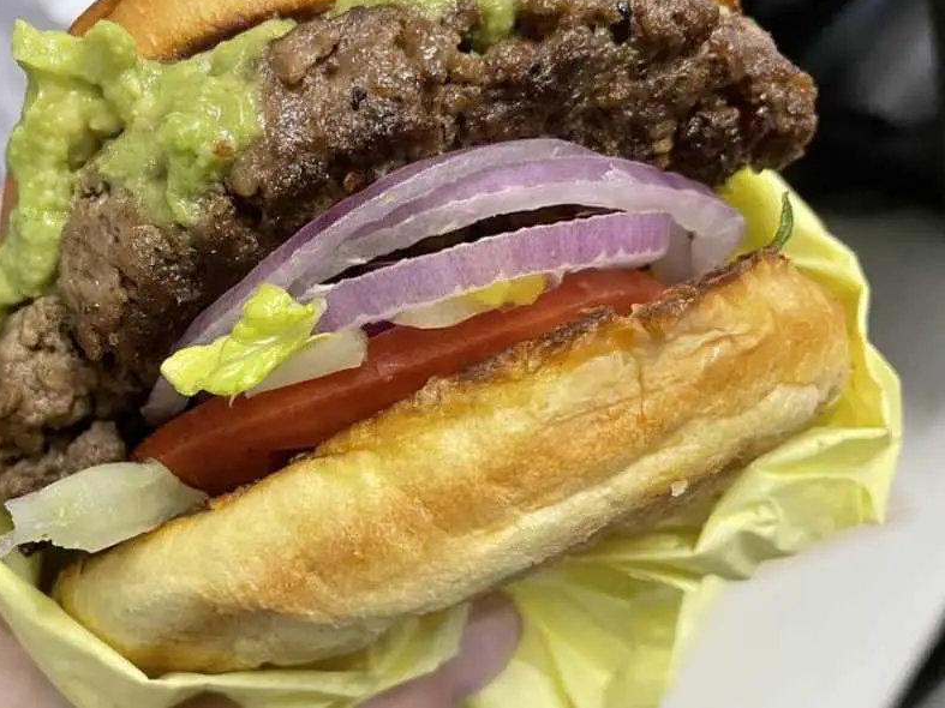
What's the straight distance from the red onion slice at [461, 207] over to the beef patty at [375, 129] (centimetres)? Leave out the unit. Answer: 1.5
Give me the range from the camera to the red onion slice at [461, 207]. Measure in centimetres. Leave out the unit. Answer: 21.8
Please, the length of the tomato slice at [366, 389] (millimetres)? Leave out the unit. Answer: 71
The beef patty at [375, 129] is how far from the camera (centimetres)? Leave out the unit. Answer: 21.3
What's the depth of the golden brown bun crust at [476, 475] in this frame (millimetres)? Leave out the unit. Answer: 207
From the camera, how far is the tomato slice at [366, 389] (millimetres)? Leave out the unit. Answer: 218
